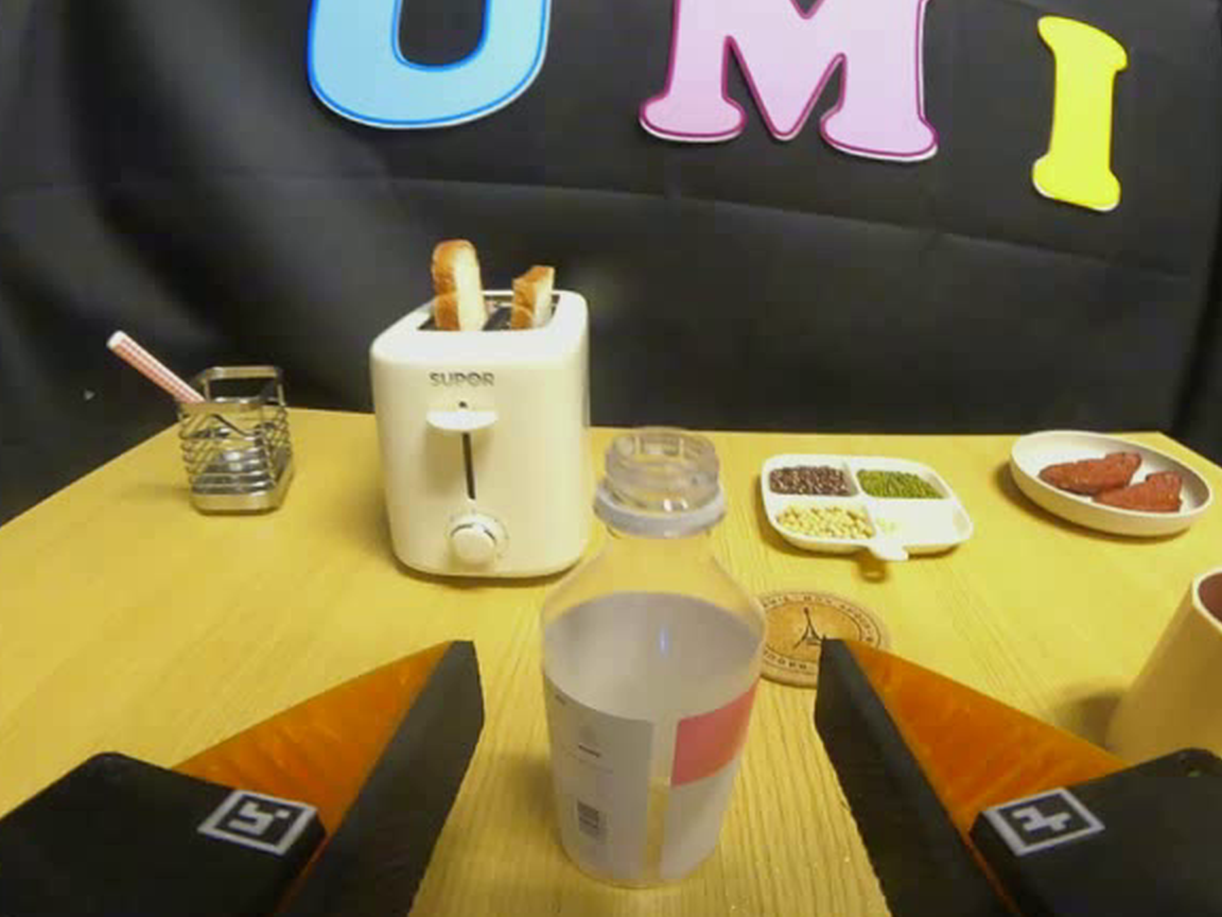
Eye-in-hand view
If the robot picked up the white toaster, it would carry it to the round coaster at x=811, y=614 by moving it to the right in the frame.
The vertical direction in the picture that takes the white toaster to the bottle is down.
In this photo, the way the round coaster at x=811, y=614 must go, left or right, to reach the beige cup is right.
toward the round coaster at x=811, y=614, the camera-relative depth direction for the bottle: farther
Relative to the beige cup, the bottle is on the left in the image.
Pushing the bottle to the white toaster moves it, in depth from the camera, farther
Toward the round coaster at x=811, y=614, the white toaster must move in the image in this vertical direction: down.
